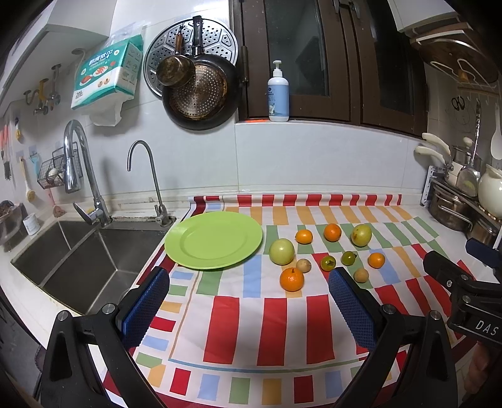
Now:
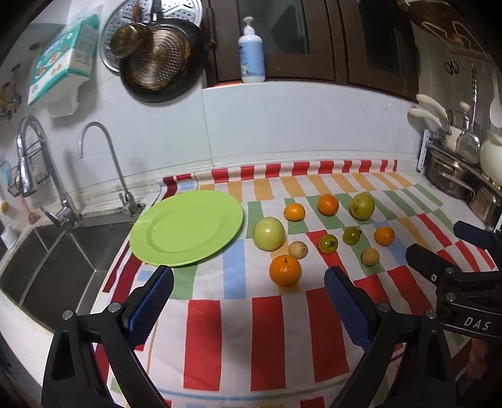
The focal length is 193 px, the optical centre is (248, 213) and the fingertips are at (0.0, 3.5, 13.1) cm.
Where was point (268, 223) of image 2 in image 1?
[282, 243]
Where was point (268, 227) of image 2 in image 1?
[282, 246]
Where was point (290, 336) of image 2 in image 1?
[291, 328]
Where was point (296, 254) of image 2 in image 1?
[302, 268]
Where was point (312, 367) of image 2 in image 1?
[306, 353]
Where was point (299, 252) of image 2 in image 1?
[304, 267]
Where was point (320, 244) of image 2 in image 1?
[322, 262]
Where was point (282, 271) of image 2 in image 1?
[289, 279]
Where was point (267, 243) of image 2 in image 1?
[279, 258]
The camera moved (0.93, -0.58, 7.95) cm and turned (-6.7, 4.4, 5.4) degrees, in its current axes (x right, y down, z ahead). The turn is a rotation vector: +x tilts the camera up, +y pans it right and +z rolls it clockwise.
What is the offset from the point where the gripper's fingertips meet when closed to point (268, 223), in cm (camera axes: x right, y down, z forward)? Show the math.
Same point in image 1: (282, 243)
Lens distortion: small
With the camera's turn undone = (282, 243) rotated by (6.7, -4.4, -5.4) degrees = (268, 217)
Parallax in y = 217 - 223 = -6 px, too small to triangulate
Depth: about 27.9 cm
Right of the camera = (x - centre x) * depth / focal length = (268 - 248) * 27.9 / 193 = 2.9 cm
Down from the camera = (y - centre y) * depth / focal length = (223 - 213) * 27.9 / 193 = 1.4 cm
Offset = (right, down, depth) - fingertips = (2.9, 1.4, 27.9) - (0.0, 3.5, 13.1) = (2.9, -2.1, 14.8) cm
Would closing now pinch that exact spot? no
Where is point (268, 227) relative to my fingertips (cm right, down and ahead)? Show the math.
Same point in image 1: (282, 246)
Lens distortion: small
With the camera's turn undone = (282, 246) rotated by (6.7, -4.4, -5.4) degrees = (268, 220)
Parallax in y = 220 - 227 = -7 px, too small to triangulate
Depth: about 27.5 cm
Right of the camera = (x - centre x) * depth / focal length = (268 - 248) * 27.5 / 193 = 2.8 cm
Down from the camera = (y - centre y) * depth / focal length = (227 - 213) * 27.5 / 193 = 2.0 cm
Offset = (right, down, depth) - fingertips = (2.8, 2.0, 27.5) - (0.0, 3.5, 13.1) = (2.8, -1.5, 14.4) cm
Would closing now pinch that exact spot? no
